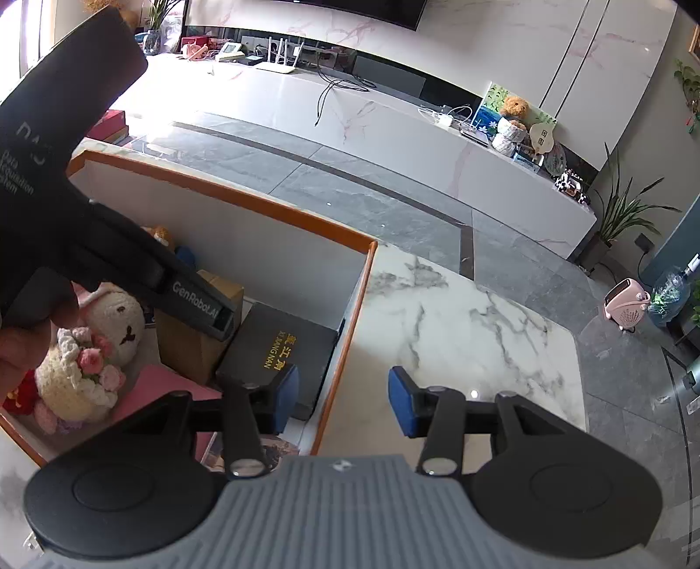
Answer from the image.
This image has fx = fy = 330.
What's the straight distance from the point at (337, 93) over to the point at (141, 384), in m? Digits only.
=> 1.49
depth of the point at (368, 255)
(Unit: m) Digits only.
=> 0.22
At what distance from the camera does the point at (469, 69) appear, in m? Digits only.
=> 1.24
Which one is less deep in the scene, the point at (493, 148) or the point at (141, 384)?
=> point at (141, 384)
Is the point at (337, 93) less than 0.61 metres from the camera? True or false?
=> False
